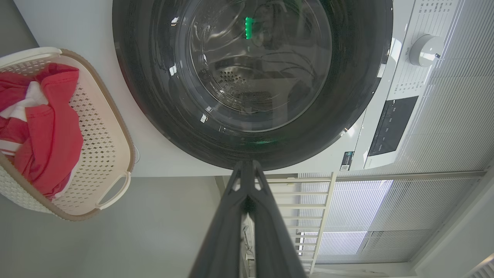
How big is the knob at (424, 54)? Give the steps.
Real span ≈ 5.4 cm
Edge pixels: (422, 66), (430, 35)
Span in the image = sqrt((430 - 422)^2 + (66 - 35)^2) = 32 px
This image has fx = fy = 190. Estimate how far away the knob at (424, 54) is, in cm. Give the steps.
Distance from the camera = focal length * real span / span in the image = 190 * 5.4 / 32 = 32.1 cm
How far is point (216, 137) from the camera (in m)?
0.425
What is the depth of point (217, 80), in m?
0.416
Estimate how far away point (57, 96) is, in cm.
32.7
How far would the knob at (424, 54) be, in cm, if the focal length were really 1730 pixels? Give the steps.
Distance from the camera = focal length * real span / span in the image = 1730 * 5.4 / 32 = 291.9 cm
